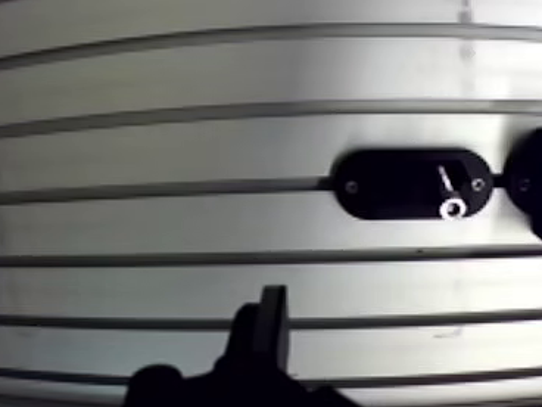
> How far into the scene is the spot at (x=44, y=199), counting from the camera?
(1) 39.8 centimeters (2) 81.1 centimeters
1
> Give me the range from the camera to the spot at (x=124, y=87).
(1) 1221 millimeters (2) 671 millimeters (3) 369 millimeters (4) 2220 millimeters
3
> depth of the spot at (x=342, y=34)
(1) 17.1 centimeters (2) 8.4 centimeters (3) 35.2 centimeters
3
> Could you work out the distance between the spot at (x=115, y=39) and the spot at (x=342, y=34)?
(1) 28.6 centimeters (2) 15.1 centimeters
2
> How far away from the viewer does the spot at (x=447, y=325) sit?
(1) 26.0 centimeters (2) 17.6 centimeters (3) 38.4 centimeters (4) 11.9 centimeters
3
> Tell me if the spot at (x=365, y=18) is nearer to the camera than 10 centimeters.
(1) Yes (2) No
2
